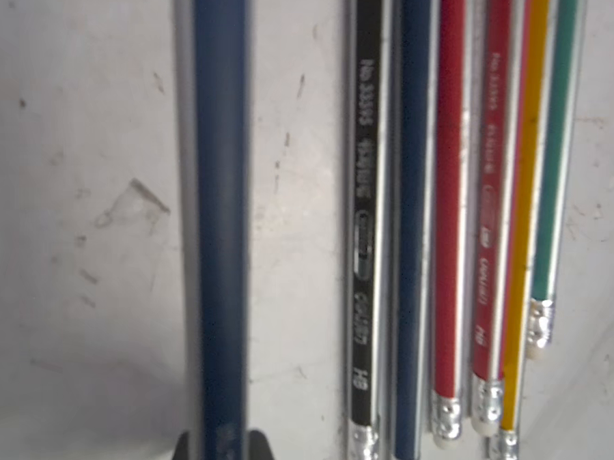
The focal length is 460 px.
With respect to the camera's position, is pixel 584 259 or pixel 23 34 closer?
pixel 23 34

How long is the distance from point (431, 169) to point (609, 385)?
12.5 cm

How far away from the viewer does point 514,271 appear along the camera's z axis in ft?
0.41

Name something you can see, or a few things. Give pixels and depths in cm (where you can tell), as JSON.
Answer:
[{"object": "blue pencil", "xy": [216, 114]}, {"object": "black pencil", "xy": [365, 219], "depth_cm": 10.0}]

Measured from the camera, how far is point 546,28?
103 mm

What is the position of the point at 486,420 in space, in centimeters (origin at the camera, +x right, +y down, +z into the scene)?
(4.9, 5.0, 14.4)

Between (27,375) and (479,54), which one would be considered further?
(479,54)

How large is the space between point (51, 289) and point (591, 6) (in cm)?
12.9

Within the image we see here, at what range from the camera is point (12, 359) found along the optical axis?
0.255 feet

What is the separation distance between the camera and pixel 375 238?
0.333 feet

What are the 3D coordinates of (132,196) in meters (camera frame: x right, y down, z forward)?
(-0.031, -0.006, 0.078)

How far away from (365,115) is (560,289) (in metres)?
0.09

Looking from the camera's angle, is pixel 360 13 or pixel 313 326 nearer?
pixel 360 13

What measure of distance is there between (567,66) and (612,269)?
2.88 inches

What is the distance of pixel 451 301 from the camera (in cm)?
12.1

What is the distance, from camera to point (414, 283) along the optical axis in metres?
0.11

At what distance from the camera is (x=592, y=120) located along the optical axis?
129 mm

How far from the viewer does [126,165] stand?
0.08 m
